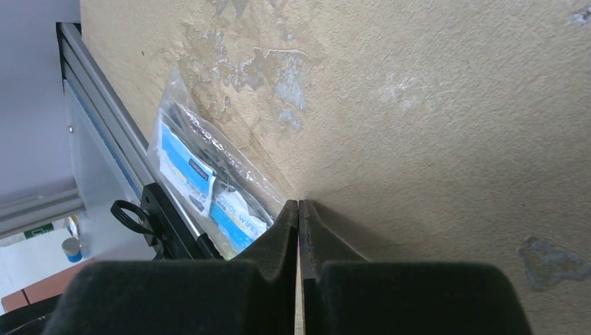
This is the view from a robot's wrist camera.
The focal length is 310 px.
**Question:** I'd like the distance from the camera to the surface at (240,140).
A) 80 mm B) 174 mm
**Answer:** B

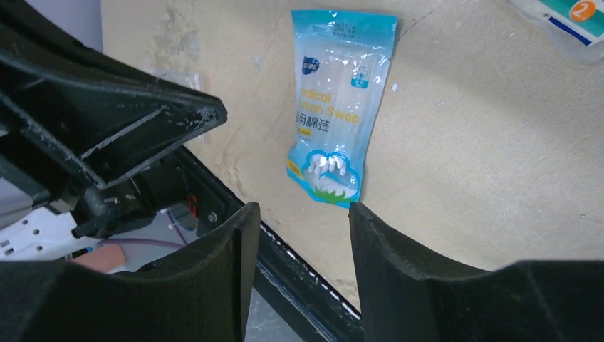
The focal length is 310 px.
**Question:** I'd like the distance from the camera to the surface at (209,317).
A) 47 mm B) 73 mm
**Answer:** B

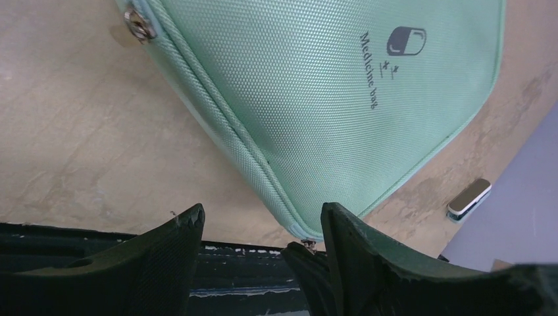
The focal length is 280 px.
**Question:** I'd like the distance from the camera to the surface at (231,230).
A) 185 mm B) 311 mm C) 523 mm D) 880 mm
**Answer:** B

